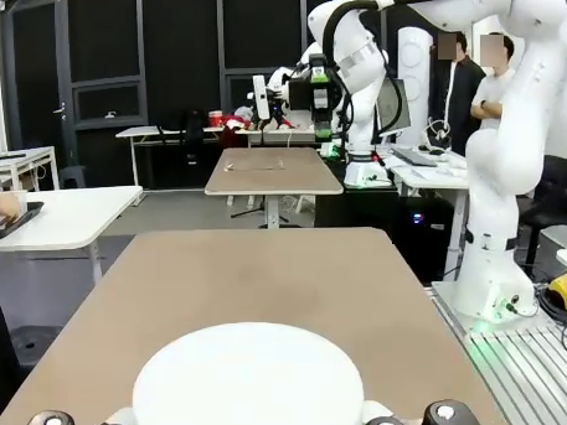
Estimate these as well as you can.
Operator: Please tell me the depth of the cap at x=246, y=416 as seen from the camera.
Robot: approximately 0.08 metres
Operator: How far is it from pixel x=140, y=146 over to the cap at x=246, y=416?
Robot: approximately 4.57 metres
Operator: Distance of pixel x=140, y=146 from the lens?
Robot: approximately 4.37 metres
